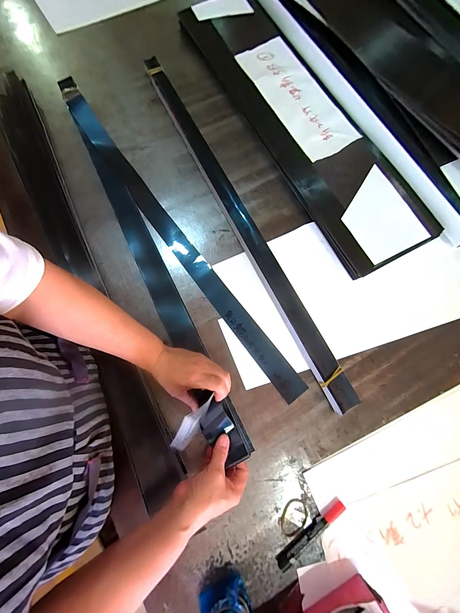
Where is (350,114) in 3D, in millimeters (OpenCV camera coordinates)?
(296, -469, 630)

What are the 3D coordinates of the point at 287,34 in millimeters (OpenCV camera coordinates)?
(151, -716, 676)

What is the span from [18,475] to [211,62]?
0.896m

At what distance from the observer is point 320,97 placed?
0.626 metres

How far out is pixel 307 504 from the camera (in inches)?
16.76

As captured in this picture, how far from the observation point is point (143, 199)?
0.556 meters

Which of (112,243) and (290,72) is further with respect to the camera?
(290,72)

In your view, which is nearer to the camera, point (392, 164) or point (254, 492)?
point (254, 492)

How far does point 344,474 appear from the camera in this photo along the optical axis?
1.446 ft

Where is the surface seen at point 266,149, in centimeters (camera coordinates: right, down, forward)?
(8.6, -36.9, 60.4)

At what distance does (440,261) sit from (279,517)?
1.905 feet

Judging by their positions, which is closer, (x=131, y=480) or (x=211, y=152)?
(x=131, y=480)

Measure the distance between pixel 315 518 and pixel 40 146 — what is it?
908 millimetres

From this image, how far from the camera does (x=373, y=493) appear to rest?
43.5 centimetres

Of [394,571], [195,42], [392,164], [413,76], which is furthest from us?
[413,76]

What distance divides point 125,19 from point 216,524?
3.964ft

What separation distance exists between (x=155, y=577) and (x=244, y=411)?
237 millimetres

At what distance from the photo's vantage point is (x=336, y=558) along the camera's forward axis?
408 mm

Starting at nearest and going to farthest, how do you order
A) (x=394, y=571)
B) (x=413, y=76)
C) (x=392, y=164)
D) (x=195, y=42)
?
(x=394, y=571), (x=392, y=164), (x=195, y=42), (x=413, y=76)

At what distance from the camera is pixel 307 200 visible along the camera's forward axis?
1.857ft

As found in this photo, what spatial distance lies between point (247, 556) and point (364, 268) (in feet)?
1.772

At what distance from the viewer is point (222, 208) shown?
557 mm

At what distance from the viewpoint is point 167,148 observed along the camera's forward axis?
0.596 meters
